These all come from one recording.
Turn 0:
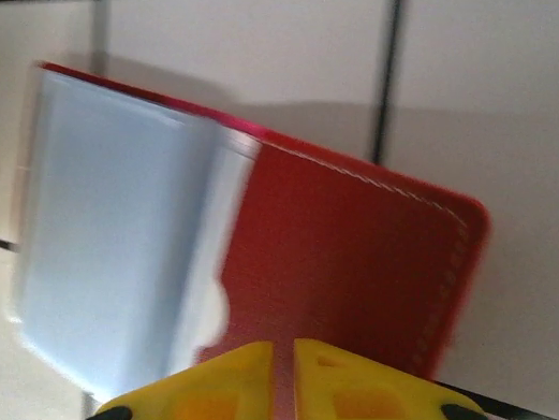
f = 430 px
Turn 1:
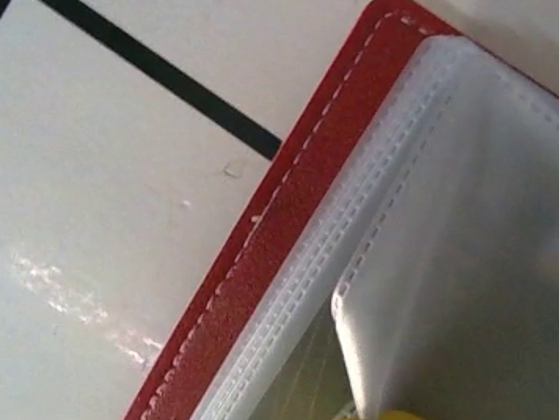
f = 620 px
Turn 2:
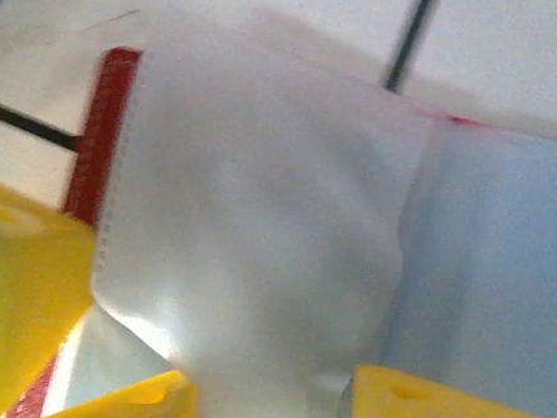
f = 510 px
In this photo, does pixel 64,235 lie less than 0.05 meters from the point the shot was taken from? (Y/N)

N

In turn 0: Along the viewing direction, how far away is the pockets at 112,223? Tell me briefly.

Depth: 0.131 meters.

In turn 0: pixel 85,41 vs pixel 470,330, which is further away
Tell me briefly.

I'd go with pixel 85,41.

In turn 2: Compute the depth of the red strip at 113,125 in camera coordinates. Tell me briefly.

I'd say 0.117 meters.

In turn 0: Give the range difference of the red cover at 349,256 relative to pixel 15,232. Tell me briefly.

My estimate is -0.075 meters.

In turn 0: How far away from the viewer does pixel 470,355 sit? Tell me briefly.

It's roughly 0.103 meters from the lens.

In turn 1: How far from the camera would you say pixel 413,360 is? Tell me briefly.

Maybe 0.087 meters.

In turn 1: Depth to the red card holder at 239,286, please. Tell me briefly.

About 0.101 meters.

